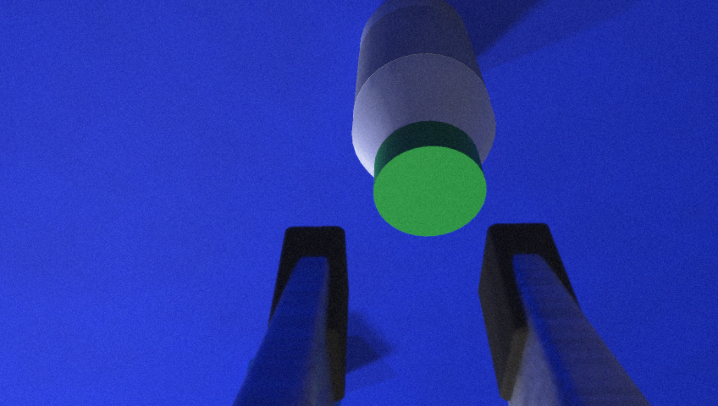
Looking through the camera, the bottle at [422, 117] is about 14.7 centimetres away.
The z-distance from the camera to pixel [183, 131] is 25.3 centimetres.
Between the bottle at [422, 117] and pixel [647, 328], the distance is 25.7 centimetres.
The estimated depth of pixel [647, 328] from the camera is 32.5 centimetres.
